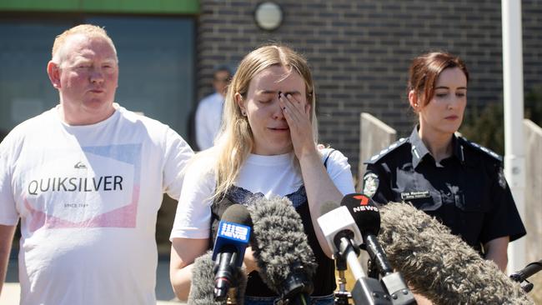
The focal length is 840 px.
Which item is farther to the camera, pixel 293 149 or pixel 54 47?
pixel 54 47

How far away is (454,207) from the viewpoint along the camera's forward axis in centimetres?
414

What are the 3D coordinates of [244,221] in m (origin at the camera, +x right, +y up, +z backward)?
(-0.08, -0.21, -2.59)

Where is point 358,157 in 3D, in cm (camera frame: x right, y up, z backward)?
(101, -5, -972)

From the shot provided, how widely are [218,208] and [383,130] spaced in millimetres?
3822

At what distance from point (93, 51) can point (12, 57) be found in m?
6.51

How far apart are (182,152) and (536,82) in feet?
23.2

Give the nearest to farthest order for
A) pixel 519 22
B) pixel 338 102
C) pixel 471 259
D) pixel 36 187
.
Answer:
pixel 471 259 → pixel 36 187 → pixel 519 22 → pixel 338 102

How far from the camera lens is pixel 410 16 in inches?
387

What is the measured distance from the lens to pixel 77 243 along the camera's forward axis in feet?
12.3

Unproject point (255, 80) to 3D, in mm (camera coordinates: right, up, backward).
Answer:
(-61, 285, -3301)

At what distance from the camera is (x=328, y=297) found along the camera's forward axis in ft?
10.5

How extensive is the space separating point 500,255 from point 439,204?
0.40 metres

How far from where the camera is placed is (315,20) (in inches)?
379

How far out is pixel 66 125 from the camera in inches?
158

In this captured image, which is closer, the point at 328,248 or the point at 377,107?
the point at 328,248

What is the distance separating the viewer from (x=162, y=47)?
398 inches

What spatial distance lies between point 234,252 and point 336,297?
0.36m

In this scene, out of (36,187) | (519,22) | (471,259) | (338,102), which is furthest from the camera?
(338,102)

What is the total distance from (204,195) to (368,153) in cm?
417

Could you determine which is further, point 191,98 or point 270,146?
point 191,98

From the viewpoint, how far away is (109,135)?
3.99 metres

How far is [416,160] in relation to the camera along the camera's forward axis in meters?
4.32
